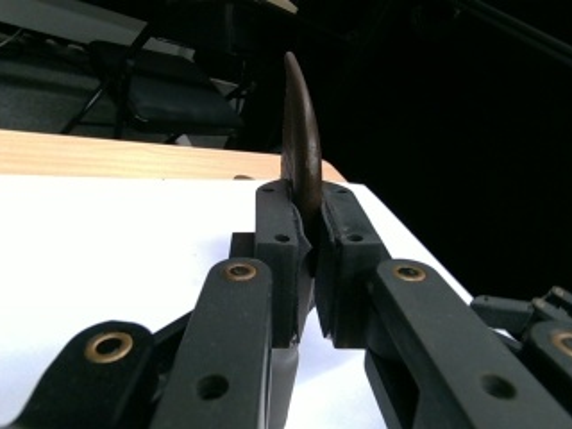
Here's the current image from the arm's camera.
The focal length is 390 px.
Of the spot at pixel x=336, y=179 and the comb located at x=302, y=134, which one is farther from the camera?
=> spot at pixel x=336, y=179
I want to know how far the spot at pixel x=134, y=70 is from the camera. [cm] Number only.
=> 108.9
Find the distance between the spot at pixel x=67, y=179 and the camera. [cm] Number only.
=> 36.2
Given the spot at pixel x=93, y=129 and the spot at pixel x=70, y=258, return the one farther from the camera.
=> spot at pixel x=93, y=129
